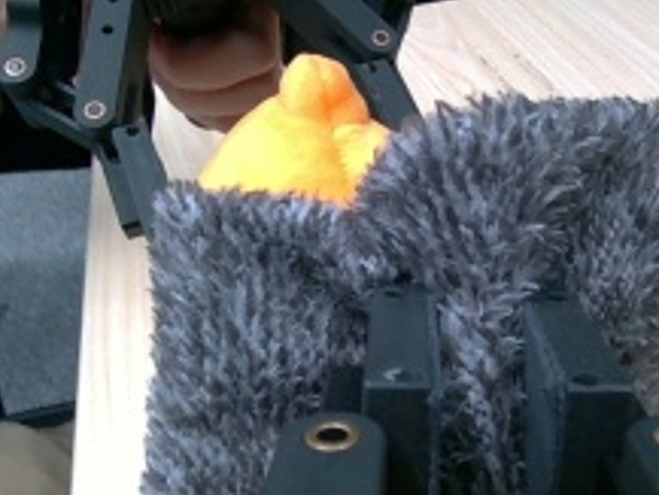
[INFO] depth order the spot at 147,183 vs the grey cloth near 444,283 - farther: The spot at 147,183.
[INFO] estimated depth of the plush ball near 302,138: 0.151 metres.
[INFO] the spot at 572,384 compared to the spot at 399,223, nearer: The spot at 572,384.
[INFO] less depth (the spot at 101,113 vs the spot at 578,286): The spot at 578,286.
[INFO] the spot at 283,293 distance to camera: 0.097 metres.
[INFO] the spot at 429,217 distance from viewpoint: 0.094 metres.
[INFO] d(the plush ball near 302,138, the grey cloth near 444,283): 0.067 metres.
